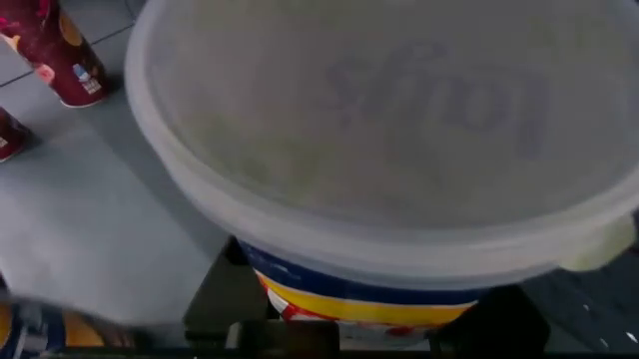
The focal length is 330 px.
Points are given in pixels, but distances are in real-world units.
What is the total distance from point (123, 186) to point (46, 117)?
0.167 m

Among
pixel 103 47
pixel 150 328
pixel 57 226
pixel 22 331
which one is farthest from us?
pixel 103 47

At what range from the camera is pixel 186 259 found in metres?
0.287

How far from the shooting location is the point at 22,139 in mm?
368

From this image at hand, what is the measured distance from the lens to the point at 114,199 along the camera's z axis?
0.326 meters

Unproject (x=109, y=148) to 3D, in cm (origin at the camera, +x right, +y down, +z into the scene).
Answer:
(-23.3, -3.5, 36.7)

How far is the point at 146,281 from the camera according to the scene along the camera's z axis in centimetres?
27.6

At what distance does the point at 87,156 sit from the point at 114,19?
30.2 centimetres

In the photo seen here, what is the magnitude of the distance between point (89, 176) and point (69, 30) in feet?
0.499

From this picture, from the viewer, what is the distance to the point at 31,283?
0.278m

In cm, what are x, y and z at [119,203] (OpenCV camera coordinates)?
(-19.5, 2.4, 32.3)

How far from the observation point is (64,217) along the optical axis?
31.5cm

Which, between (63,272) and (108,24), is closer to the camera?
(63,272)

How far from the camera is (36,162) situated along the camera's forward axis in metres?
0.358

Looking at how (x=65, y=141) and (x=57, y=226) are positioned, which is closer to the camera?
(x=57, y=226)

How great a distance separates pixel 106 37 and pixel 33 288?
0.393 meters

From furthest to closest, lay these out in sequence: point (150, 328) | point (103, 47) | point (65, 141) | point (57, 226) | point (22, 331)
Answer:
point (103, 47)
point (65, 141)
point (57, 226)
point (150, 328)
point (22, 331)

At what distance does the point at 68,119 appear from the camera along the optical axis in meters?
0.394

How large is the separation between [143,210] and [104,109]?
172 millimetres

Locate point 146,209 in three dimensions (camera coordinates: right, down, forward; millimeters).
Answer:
(-166, 30, 318)

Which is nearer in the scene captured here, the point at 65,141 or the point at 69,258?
the point at 69,258

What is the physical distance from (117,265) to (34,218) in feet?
0.360

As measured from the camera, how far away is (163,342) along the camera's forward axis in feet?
0.809
